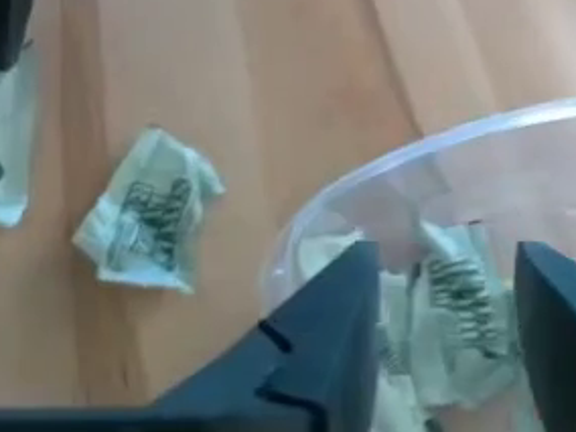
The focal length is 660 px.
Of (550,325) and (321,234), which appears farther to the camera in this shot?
(321,234)

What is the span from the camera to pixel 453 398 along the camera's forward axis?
0.17m

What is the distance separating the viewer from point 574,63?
0.24m

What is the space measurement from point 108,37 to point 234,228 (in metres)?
0.08

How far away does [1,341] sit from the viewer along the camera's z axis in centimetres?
17.8

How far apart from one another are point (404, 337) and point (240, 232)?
0.185 feet

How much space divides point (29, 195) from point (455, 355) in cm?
12.3

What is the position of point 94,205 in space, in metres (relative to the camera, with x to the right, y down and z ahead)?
(-0.053, -0.003, 0.195)

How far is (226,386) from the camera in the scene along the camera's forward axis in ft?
0.21

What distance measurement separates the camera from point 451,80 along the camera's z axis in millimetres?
231

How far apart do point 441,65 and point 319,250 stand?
0.351 ft

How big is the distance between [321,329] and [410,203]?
137mm

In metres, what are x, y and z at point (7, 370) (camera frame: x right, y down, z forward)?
(-0.066, 0.037, 0.175)

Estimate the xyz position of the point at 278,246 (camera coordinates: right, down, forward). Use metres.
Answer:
(-0.002, 0.009, 0.197)

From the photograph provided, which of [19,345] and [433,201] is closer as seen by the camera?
[19,345]

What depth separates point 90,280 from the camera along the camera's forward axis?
18.7 centimetres

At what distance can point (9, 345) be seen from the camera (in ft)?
0.58

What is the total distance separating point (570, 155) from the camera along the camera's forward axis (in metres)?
0.23

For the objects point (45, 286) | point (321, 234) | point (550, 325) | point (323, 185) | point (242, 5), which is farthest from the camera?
point (242, 5)

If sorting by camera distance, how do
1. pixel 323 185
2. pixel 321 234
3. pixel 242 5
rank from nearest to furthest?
pixel 321 234
pixel 323 185
pixel 242 5

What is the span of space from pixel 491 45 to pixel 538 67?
0.066 ft

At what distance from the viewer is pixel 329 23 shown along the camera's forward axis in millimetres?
234

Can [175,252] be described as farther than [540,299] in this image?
Yes
